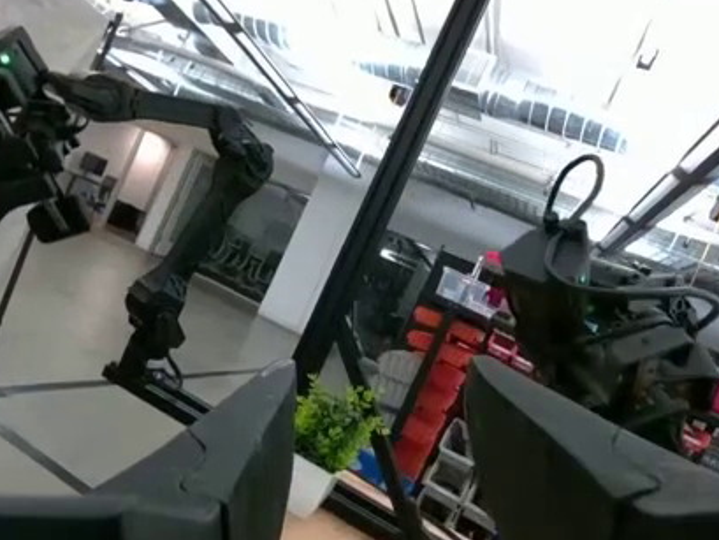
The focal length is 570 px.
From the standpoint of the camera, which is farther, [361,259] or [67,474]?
[67,474]

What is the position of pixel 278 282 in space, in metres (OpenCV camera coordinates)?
(-0.698, 0.107, 4.845)

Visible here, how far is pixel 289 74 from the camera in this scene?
4650 millimetres

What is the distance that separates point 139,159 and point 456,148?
258.2cm

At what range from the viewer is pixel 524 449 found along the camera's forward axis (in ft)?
0.26

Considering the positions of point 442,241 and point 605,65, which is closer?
point 605,65

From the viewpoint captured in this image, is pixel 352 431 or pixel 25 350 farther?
pixel 25 350

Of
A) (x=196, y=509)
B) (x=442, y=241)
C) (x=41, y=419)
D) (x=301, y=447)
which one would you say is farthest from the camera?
(x=442, y=241)

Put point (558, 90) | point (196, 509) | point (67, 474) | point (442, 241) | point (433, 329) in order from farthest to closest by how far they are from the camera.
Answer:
point (442, 241)
point (558, 90)
point (433, 329)
point (67, 474)
point (196, 509)

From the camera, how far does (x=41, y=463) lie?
201.1cm

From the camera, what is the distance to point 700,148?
2753mm

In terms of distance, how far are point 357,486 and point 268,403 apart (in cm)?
75.1

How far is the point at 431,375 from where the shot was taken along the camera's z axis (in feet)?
8.79

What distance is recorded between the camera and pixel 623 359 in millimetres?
399

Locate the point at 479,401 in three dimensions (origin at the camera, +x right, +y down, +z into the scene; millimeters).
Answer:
(20, 22, 97)

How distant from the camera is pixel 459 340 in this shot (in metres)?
2.65

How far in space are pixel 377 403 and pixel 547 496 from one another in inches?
25.63

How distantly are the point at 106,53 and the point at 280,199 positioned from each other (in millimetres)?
2546

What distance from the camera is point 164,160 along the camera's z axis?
15.070 ft

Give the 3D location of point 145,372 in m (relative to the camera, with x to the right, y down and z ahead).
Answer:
(-0.320, 0.152, 0.824)

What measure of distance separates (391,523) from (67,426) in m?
2.14

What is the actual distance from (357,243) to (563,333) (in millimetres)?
359

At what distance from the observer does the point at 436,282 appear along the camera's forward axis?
287.1cm
